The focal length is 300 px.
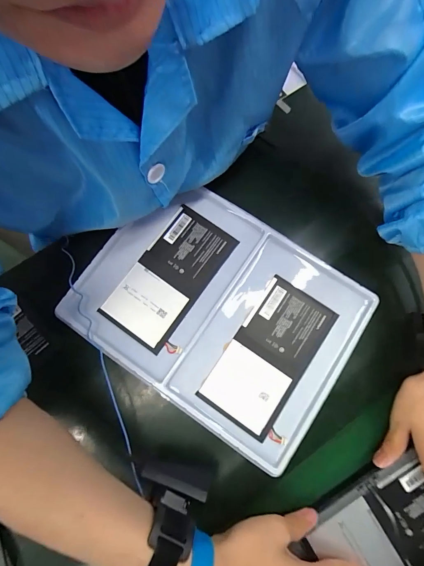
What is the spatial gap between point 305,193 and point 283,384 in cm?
25.4

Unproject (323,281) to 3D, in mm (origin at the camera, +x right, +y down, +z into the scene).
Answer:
(138, -1, 374)

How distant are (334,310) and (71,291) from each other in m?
0.320

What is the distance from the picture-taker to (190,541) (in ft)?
0.791

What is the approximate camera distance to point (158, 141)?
0.759 ft

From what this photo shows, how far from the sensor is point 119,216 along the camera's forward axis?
312 mm

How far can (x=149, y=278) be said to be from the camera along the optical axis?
381mm

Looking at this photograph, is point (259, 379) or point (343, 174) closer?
point (259, 379)

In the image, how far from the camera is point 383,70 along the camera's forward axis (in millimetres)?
246

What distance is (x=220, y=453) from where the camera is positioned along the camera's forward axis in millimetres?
345

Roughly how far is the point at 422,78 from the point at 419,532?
17.03 inches

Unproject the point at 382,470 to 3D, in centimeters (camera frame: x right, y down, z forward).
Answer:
(18.4, 20.3, 32.8)

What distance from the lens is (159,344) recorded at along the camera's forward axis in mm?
361

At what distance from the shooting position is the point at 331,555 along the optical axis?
0.309 metres

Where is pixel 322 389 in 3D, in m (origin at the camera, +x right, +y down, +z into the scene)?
(0.127, 0.122, 0.348)

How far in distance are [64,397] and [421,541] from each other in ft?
1.362

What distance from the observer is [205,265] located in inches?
15.10

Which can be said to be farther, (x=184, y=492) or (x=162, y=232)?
(x=162, y=232)

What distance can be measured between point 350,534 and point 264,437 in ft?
0.408

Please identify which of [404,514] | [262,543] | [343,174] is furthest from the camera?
[343,174]

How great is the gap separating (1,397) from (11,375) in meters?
0.018

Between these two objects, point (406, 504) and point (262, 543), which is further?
point (406, 504)

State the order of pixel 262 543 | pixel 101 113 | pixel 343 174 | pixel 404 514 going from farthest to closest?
pixel 343 174 > pixel 404 514 > pixel 262 543 > pixel 101 113
